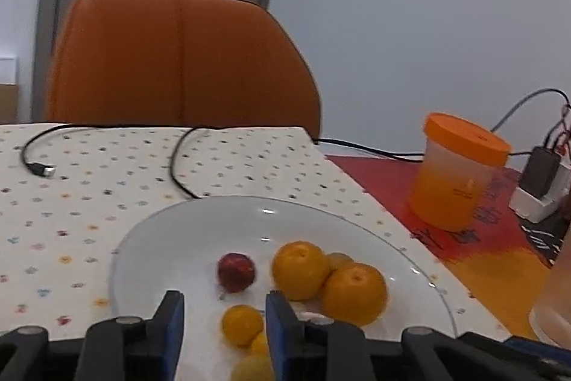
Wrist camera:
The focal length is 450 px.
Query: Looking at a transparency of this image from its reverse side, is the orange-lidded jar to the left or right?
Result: left
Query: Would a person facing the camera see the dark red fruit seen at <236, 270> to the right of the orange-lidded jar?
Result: yes
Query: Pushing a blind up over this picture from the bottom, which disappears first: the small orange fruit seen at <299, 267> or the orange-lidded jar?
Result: the small orange fruit
